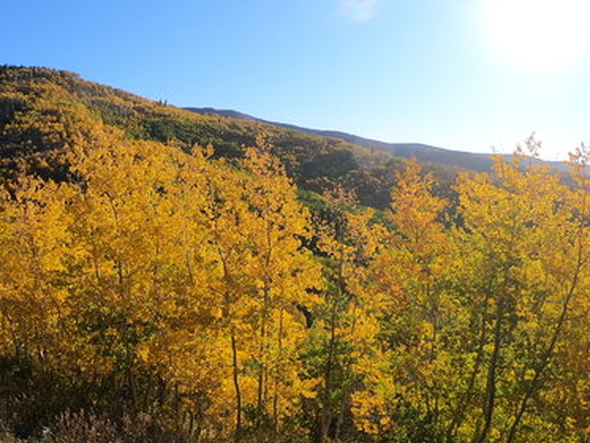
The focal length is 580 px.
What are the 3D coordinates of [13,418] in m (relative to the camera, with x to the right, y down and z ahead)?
(-5.76, 4.03, 11.02)

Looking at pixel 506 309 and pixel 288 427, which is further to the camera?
pixel 288 427

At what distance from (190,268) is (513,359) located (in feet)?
29.3

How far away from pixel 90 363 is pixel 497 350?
439 inches

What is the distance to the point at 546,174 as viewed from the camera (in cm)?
1435

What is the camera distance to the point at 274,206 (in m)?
15.7

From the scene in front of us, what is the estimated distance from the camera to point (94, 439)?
10230 millimetres

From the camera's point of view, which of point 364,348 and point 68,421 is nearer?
point 68,421

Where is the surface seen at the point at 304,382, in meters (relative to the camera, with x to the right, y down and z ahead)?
(0.25, 5.00, 17.75)

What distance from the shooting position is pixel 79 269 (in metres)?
15.1

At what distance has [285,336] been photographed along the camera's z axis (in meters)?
18.5

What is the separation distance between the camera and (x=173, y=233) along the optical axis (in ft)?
50.1

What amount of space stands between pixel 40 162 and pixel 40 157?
78cm

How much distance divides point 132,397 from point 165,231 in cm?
509

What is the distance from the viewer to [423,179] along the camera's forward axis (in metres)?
19.8

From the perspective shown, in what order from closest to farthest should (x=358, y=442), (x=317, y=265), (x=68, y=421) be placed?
(x=68, y=421) < (x=317, y=265) < (x=358, y=442)

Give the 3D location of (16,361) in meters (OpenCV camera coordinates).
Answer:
(-8.62, 4.34, 16.85)

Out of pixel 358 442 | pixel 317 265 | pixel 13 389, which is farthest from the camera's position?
pixel 358 442

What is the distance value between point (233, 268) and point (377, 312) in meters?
5.75

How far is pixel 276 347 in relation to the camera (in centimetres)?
1797

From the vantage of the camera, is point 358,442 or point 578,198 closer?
point 578,198

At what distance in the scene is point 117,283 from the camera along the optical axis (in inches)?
583

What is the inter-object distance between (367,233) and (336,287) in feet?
6.26
